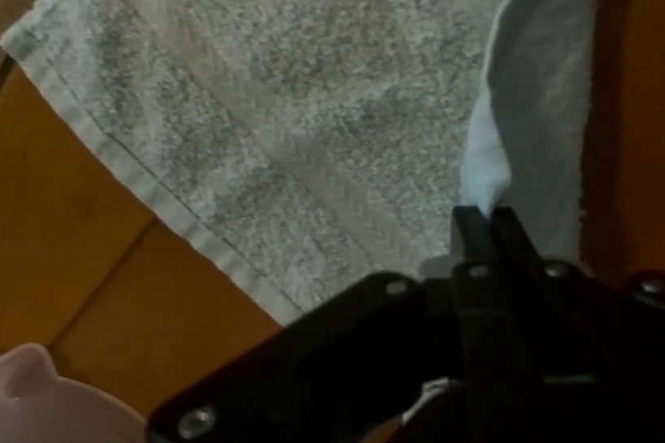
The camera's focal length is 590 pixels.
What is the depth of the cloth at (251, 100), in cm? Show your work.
Physical size ≈ 21.3 cm
Endpoints: (48, 100), (587, 100)
Apparent size = 587 - 48 = 539 px
Depth = focal length × physical size / apparent size = 590 × 21.3 / 539 = 23.3 cm
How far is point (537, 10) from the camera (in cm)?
18.7
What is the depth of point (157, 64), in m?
0.232
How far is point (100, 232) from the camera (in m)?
0.275
